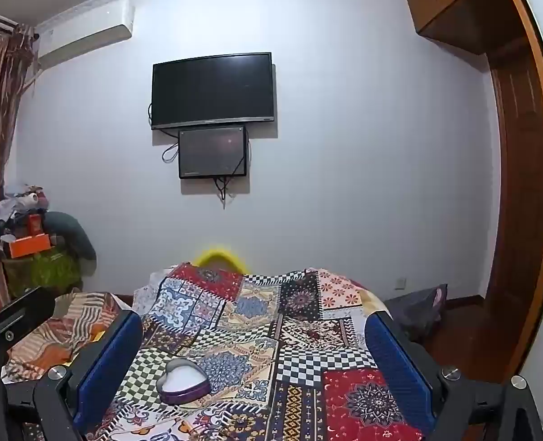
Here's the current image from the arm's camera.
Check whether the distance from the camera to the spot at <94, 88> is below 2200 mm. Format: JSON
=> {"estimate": true}
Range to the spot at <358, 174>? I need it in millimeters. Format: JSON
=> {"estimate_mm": 1630}
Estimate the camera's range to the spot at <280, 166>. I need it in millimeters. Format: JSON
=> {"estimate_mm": 1612}
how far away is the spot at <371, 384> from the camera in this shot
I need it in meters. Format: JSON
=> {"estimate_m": 0.418}
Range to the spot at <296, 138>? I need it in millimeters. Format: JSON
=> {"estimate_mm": 1591}
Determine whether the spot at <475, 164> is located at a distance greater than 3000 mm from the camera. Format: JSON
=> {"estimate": false}
